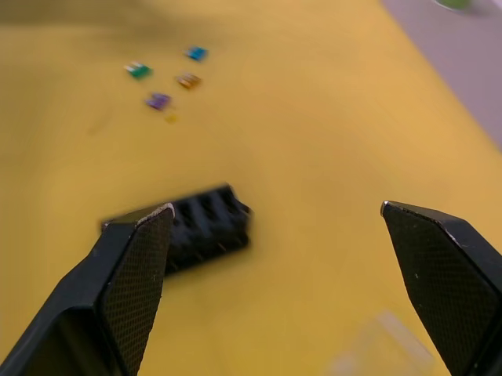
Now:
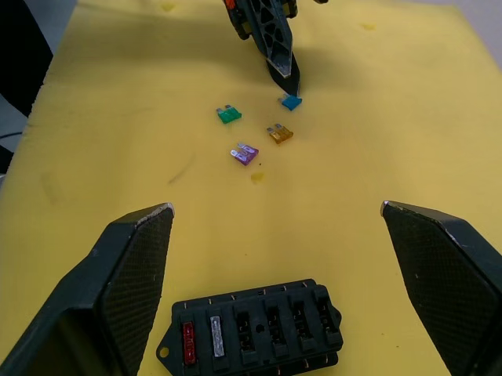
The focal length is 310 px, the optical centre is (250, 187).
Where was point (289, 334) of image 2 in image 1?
[202, 222]
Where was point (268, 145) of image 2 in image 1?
[179, 91]
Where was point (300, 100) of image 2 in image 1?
[205, 51]
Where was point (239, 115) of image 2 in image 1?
[148, 69]
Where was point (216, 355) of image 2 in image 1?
hidden
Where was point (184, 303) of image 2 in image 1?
[112, 219]
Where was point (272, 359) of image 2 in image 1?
[189, 243]
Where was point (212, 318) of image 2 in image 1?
hidden
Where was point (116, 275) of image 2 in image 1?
on the gripper
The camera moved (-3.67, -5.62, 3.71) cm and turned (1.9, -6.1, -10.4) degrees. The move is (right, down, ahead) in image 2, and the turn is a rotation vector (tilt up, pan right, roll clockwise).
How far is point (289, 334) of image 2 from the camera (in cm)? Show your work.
Match in image 1: (202, 222)
Lens distortion: small
Without the rotation = (202, 222) rotated by (-1.9, 6.1, 10.4) degrees = (229, 226)
Disparity in y = 226 - 334 = -108 px
Pixels from centre = 226 - 187 = 39 px
Depth = (focal length × move down - pixels from centre × move ahead) / disparity = (310 × (-5.62) - 39 × 3.71) / (-108) = (-1742.2 - 144.69) / (-108) = -1886.89 / (-108) = 17.5 cm
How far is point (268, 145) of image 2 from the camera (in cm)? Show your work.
Match in image 1: (179, 91)
Lens distortion: small
Without the rotation = (179, 91) rotated by (-1.9, 6.1, 10.4) degrees = (230, 96)
Disparity in y = 96 - 145 = -49 px
Pixels from centre = 96 - 187 = -91 px
Depth = (focal length × move down - pixels from centre × move ahead) / disparity = (310 × (-5.62) - (-91) × 3.71) / (-49) = (-1742.2 - (-337.61)) / (-49) = -1404.59 / (-49) = 28.7 cm
